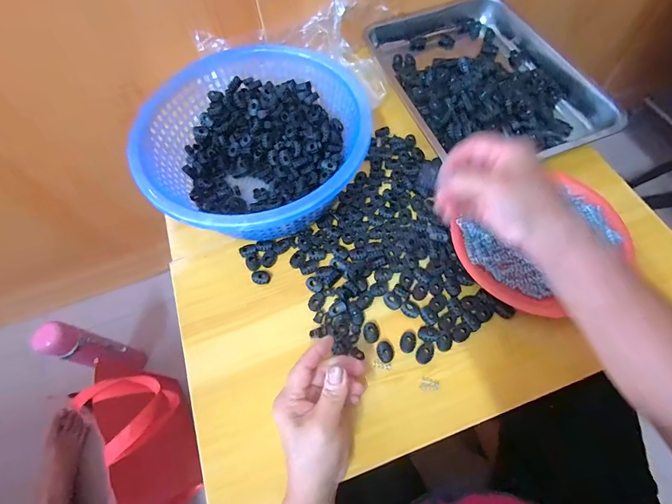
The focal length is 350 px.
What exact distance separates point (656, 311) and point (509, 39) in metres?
0.537

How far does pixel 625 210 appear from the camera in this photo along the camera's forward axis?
47.5cm

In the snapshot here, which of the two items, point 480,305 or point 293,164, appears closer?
point 480,305

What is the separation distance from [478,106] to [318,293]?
331 mm

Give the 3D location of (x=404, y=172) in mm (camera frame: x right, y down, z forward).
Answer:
(94, -110, 486)

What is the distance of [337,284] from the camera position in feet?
1.391

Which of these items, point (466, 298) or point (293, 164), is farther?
point (293, 164)

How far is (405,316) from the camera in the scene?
0.398 meters

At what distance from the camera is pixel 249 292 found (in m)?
0.504

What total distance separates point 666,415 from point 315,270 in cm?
33.5

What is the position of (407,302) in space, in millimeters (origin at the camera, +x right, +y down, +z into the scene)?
(82, 58, 405)

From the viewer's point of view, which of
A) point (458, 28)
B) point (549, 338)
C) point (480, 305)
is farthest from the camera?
point (458, 28)

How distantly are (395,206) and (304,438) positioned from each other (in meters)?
0.295

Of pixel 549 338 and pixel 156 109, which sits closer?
pixel 549 338

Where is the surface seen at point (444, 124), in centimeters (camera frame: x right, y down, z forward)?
(14.9, -17.7, 48.5)

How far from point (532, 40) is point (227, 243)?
1.963 ft

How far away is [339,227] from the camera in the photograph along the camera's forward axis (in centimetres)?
45.3

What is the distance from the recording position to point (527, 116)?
0.469 meters

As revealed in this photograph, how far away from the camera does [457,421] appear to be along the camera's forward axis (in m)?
0.351

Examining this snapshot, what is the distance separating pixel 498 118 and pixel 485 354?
30.7 cm

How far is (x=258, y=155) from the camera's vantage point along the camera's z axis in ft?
1.604

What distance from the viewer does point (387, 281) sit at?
16.42 inches

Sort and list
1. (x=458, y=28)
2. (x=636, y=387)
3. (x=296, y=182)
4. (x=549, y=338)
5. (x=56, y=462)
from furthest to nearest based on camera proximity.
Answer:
(x=56, y=462)
(x=458, y=28)
(x=296, y=182)
(x=549, y=338)
(x=636, y=387)
